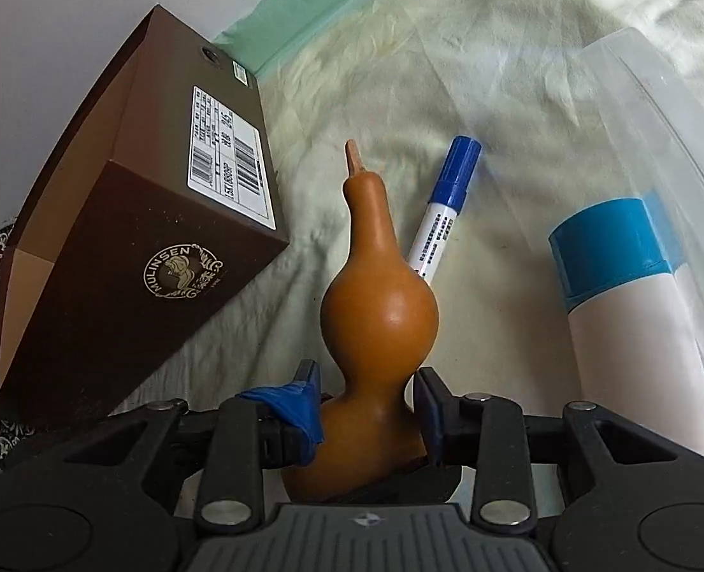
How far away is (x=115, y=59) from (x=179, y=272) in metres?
0.215

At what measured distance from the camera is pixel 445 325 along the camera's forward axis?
194 millimetres

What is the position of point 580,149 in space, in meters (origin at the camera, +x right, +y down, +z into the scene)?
(0.094, -0.056, 0.174)

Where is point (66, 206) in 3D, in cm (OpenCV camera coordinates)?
(-29.1, -7.7, 41.6)

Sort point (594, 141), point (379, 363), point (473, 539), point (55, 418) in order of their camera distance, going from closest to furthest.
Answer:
point (473, 539) → point (379, 363) → point (594, 141) → point (55, 418)

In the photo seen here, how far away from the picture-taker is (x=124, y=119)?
204 millimetres

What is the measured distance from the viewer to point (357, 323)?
0.126 m

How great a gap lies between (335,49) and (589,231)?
24.3cm

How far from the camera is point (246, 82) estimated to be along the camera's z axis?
13.63 inches

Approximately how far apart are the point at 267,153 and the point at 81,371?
0.200 metres

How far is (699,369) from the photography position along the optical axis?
4.52 inches

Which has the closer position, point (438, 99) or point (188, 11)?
point (438, 99)

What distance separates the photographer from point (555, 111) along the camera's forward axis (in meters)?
0.185

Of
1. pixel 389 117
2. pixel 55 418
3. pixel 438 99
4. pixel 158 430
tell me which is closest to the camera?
pixel 158 430

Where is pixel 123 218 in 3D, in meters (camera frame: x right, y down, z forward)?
(-0.109, -0.031, 0.207)

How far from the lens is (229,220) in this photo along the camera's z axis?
23.3cm

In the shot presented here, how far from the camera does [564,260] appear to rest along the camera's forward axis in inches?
5.99

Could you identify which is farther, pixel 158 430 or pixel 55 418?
pixel 55 418

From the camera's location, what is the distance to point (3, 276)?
40.4 cm

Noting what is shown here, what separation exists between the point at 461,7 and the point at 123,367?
1.059 feet

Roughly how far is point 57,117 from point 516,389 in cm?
44.2

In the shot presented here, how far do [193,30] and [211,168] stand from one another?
164mm
